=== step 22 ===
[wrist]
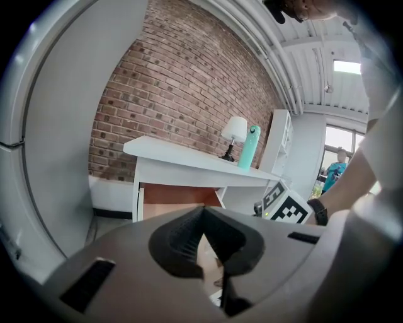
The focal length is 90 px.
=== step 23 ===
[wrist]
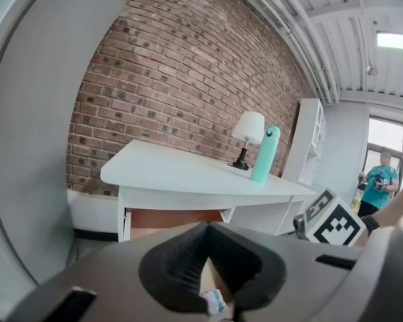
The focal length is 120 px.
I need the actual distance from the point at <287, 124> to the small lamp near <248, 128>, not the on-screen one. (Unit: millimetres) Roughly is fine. 1128mm
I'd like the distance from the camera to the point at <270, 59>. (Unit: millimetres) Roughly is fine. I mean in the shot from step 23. 957mm
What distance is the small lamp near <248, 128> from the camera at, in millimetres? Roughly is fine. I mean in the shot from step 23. 649mm
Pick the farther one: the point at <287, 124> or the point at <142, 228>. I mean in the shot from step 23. The point at <287, 124>
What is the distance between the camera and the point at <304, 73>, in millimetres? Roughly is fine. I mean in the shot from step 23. 1358mm
